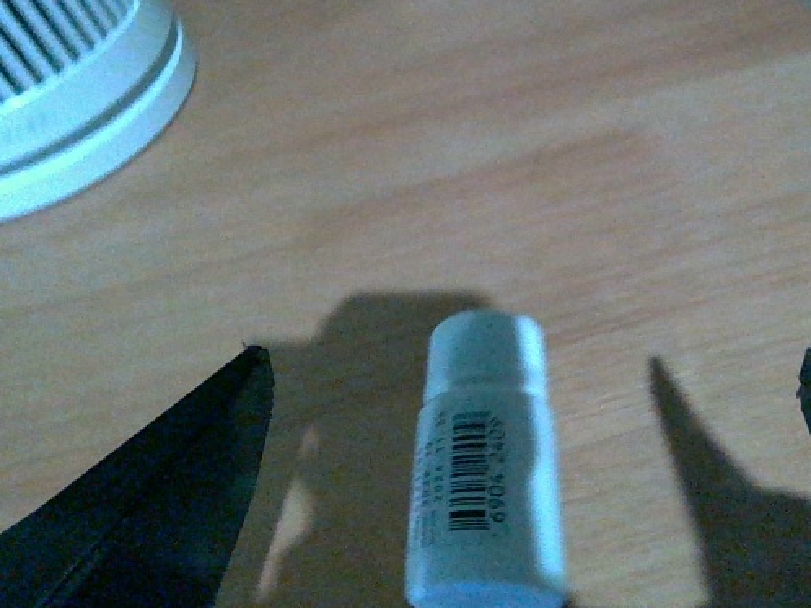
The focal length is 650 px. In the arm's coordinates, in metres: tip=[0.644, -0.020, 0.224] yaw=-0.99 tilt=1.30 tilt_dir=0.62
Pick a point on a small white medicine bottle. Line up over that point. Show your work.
Small white medicine bottle: at (482, 481)
Where the gripper would land: (555, 505)
Gap right in the image ≈ -0.010 m
Gap up in the image ≈ -0.009 m, ignoring height (the point only appears above the landing spot because of the viewpoint)
Image right, in the arm's axes = (cos(yaw), sin(yaw)) = (cos(-0.99), sin(-0.99)) = (0.549, -0.836)
Image up, in the arm's axes = (-sin(yaw), cos(yaw)) = (0.836, 0.549)
Move = gap right * image right + gap up * image up = -0.010 * (0.549, -0.836) + (-0.009) * (0.836, 0.549) = (-0.013, 0.003) m
Goal = tip + move = (0.644, -0.020) + (-0.013, 0.003) = (0.631, -0.017) m
Distance to move = sqrt((-0.013)^2 + 0.003^2) = 0.013 m
Already lined up (within 0.02 m)? 0.013 < 0.02, so yes
